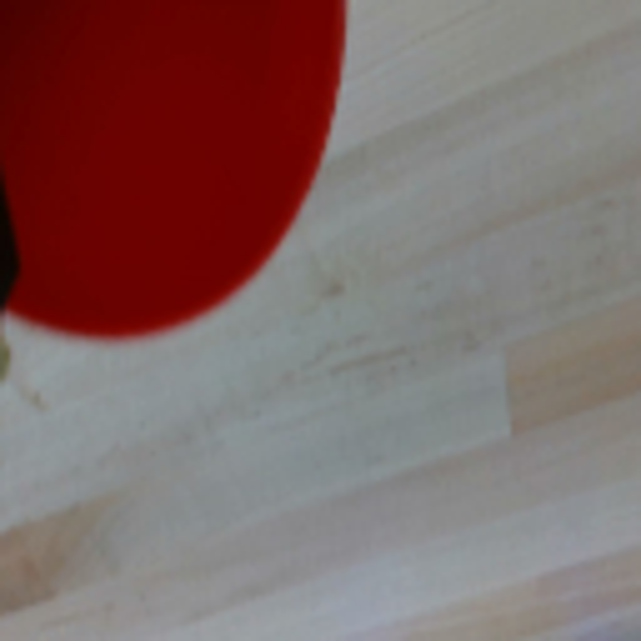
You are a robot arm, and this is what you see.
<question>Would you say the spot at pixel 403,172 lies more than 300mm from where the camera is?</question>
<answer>No.</answer>
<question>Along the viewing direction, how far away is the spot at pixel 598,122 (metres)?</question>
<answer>0.175m.</answer>
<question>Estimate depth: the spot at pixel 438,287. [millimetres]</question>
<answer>199mm.</answer>
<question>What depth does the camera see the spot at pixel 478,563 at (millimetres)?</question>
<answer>263mm.</answer>
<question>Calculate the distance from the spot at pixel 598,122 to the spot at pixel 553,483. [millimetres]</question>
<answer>113mm.</answer>
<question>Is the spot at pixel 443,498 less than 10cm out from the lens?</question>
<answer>No.</answer>
